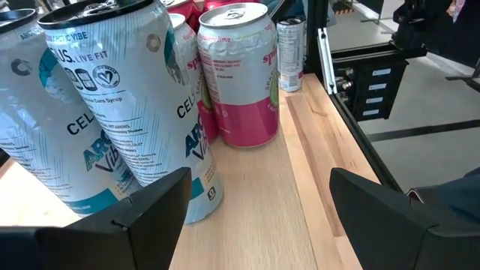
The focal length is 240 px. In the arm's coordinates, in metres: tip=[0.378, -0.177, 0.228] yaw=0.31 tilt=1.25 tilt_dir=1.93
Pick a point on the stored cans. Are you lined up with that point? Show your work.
Stored cans: at (128, 97)
Going straight down, the gripper lands at: (274, 265)
Offset right in the image ≈ -0.058 m
Offset up in the image ≈ 0.025 m
Image right, in the arm's axes = (cos(yaw), sin(yaw)) = (cos(0.31), sin(0.31)) = (0.952, 0.305)
Image up, in the arm's axes = (-sin(yaw), cos(yaw)) = (-0.305, 0.952)
Move = offset right × image right + offset up × image up = -0.058 × (0.952, 0.305) + 0.025 × (-0.305, 0.952) = (-0.063, 0.006) m
Goal = tip + move = (0.378, -0.177) + (-0.063, 0.006) = (0.315, -0.171) m
Distance to move = √((-0.063)² + 0.006²) = 0.063 m
Lined up (within 0.02 m)? 0.063 ≥ 0.02, so no
